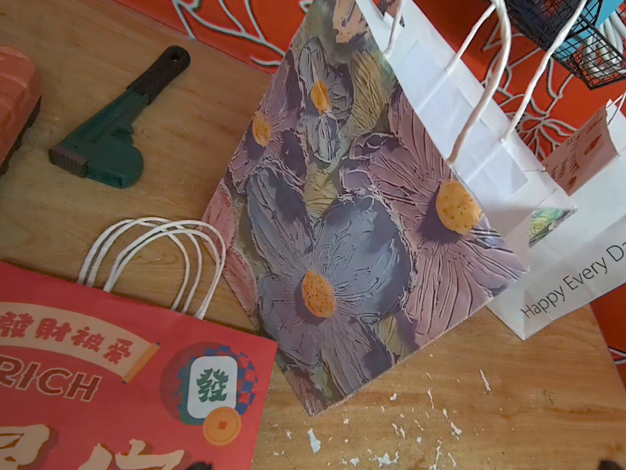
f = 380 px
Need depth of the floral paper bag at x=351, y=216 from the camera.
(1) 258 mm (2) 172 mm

1

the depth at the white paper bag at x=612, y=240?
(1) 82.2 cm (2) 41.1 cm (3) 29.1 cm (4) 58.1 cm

2

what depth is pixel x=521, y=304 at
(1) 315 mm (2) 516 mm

2

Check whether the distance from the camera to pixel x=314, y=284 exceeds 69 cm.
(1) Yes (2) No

2

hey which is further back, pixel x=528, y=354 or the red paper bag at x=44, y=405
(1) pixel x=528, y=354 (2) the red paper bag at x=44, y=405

1

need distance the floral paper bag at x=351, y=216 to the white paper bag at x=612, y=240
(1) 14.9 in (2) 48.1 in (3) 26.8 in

1

